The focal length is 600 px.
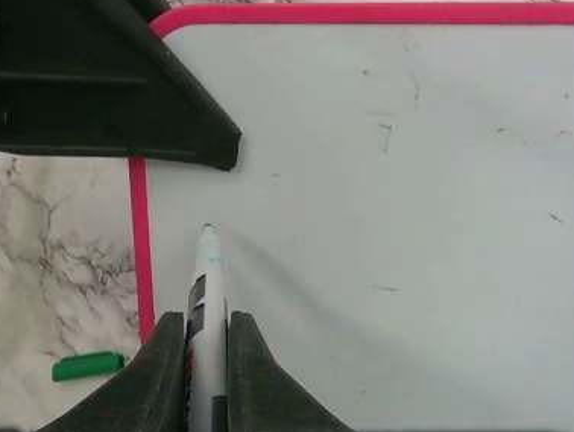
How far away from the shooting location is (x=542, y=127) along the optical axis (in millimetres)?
195

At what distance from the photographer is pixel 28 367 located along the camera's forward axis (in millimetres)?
348

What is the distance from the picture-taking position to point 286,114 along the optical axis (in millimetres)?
196

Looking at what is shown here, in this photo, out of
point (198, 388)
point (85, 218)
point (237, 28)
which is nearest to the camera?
point (198, 388)

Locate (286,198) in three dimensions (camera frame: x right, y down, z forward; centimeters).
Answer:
(-0.1, -0.6, 20.6)

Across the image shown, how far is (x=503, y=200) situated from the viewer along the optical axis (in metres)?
0.203

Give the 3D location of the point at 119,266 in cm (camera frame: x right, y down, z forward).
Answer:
(-10.6, 3.2, 36.7)

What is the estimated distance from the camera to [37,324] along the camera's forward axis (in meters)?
0.358

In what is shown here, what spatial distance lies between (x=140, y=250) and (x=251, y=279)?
0.135 ft

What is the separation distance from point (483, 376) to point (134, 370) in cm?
15.4

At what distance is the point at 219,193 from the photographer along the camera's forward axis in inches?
8.03

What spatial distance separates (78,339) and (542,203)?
271 millimetres

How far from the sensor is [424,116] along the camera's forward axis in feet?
0.649

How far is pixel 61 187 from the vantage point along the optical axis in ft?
1.289

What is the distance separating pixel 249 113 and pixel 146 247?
59 mm

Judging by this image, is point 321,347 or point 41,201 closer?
point 321,347

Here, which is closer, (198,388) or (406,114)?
(198,388)

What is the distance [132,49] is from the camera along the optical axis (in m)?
0.174

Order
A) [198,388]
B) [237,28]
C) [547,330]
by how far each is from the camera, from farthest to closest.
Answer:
[547,330]
[237,28]
[198,388]

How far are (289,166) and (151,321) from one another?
7.6 centimetres

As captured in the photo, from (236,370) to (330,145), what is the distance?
0.359ft

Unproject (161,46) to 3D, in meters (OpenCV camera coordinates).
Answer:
(-0.038, -0.050, 0.178)

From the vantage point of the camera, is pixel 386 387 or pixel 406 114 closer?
pixel 406 114
